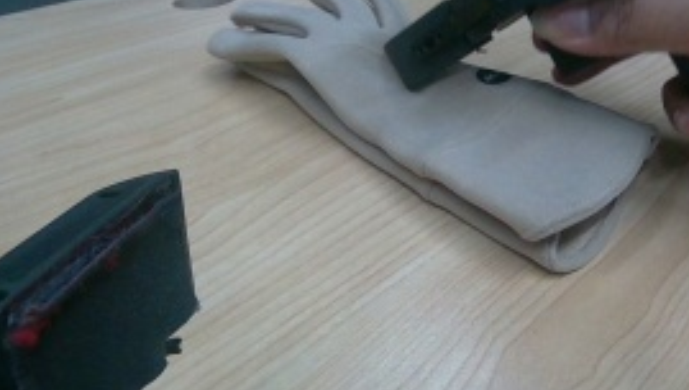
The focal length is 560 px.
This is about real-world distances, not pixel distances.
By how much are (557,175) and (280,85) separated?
164 millimetres

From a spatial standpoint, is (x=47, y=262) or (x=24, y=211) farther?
(x=24, y=211)

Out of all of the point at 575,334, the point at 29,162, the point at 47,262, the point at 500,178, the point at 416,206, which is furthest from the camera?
the point at 29,162

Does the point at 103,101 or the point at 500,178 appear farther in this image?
the point at 103,101

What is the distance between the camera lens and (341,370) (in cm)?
15.8

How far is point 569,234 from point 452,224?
0.042m

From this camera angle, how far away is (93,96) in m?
0.320

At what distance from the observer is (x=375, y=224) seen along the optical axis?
0.681ft

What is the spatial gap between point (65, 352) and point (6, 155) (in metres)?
0.245

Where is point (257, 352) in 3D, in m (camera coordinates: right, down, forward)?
(-0.024, 0.045, 0.166)

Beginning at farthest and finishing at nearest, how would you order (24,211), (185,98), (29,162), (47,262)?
(185,98)
(29,162)
(24,211)
(47,262)

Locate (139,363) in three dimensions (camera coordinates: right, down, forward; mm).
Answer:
(-27, 23, 80)

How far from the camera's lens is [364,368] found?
15.7cm

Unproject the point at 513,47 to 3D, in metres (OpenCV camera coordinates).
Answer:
(0.105, -0.092, 0.333)

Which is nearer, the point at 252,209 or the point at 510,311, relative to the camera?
the point at 510,311

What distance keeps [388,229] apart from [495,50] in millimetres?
180

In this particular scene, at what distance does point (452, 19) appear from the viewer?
20.1 cm

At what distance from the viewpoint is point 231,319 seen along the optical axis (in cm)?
17.7

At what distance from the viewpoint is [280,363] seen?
0.162 meters

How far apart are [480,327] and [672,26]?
0.365ft

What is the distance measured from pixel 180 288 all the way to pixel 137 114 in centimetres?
23.0

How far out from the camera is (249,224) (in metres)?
0.215

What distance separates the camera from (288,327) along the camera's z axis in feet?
0.567
